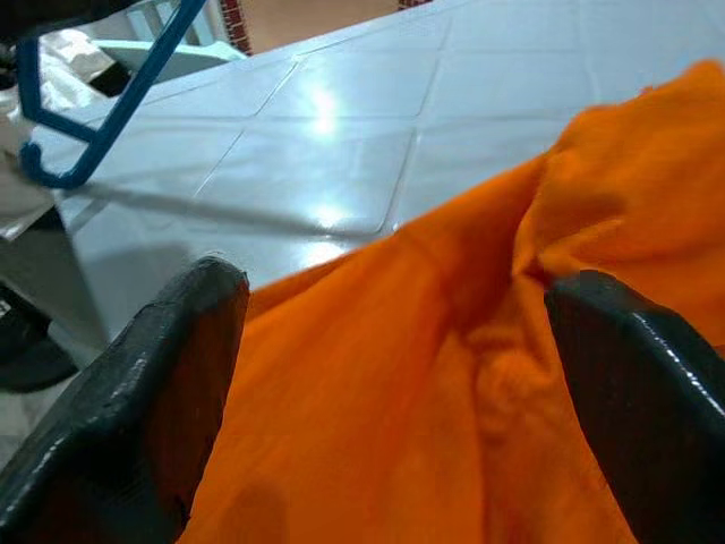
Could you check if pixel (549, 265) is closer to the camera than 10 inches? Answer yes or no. yes
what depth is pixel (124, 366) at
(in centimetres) Maybe 6.2 centimetres.
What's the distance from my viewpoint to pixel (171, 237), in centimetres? 21.6 centimetres or so.
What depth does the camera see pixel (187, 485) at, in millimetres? The camera is 70 millimetres from pixel (187, 485).
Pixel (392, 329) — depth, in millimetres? That's 145 millimetres.
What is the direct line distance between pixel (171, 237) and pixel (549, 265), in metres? approx 0.164 metres
